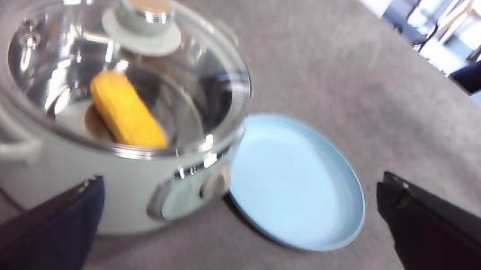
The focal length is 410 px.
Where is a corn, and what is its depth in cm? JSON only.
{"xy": [129, 110], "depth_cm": 40.7}
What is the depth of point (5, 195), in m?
0.386
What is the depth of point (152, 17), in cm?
34.3
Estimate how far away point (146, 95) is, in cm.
48.7
